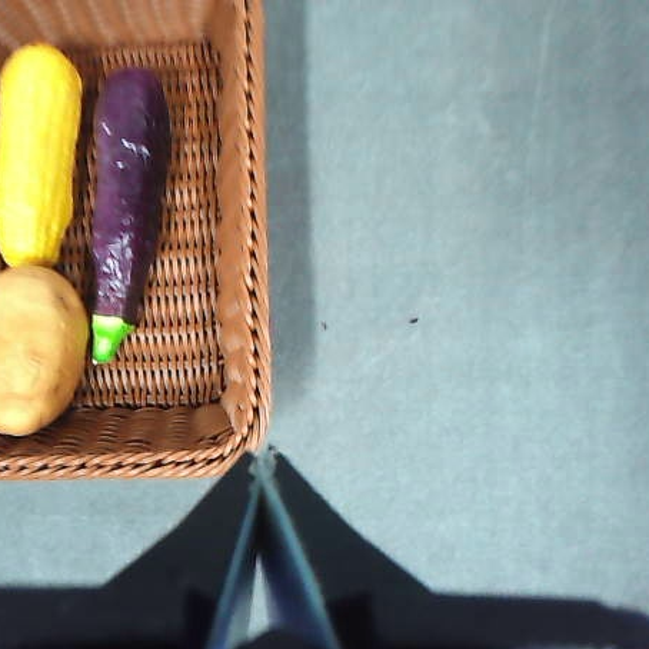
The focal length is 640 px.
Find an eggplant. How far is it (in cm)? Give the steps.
Pixel: (132, 107)
Edges: (127, 333), (133, 68)
Size in pixels = sqrt((133 - 127)^2 + (333 - 68)^2) = 265 px
Real size: about 14.6 cm
Depth = focal length * real size / size in pixels = 640 * 14.6 / 265 = 35.3 cm
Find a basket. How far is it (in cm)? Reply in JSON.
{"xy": [179, 406], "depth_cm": 38.5}
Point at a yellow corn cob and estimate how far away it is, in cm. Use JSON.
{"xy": [39, 93], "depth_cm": 35.6}
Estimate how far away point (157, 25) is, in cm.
38.3
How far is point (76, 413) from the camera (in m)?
0.380
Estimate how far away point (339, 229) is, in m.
0.393
